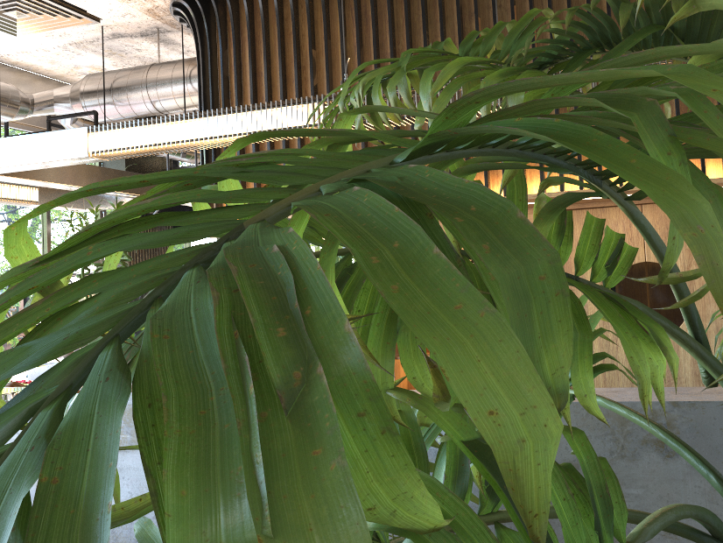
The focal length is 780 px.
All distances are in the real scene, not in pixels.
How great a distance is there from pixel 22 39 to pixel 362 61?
5.58 meters

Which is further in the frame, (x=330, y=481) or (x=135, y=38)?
(x=135, y=38)

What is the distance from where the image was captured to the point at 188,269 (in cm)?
45

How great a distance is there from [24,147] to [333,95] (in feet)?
5.51

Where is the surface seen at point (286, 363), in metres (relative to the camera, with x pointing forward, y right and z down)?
(0.31, -0.03, 0.04)

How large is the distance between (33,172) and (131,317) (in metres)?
4.47

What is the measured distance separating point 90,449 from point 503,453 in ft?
0.56

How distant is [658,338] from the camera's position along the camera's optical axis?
1.11m

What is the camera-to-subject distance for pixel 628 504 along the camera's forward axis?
8.15ft

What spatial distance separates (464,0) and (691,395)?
266 cm

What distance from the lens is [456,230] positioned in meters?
0.47

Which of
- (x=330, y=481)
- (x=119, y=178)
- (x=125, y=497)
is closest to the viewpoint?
(x=330, y=481)

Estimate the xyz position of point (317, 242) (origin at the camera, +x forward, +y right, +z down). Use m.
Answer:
(1.22, -0.07, -0.05)

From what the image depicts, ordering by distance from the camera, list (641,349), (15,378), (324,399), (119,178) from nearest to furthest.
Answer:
(324,399), (119,178), (641,349), (15,378)

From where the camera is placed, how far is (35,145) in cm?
395

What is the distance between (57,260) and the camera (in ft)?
1.73

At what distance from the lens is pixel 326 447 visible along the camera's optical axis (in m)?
0.28

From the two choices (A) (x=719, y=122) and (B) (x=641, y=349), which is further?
(B) (x=641, y=349)

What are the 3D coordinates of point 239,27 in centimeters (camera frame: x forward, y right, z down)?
(479, -76, -151)

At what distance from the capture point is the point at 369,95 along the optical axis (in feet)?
7.40

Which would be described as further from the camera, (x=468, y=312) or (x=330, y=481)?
(x=468, y=312)

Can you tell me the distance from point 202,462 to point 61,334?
0.18 m

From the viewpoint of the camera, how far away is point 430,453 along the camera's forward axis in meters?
2.73
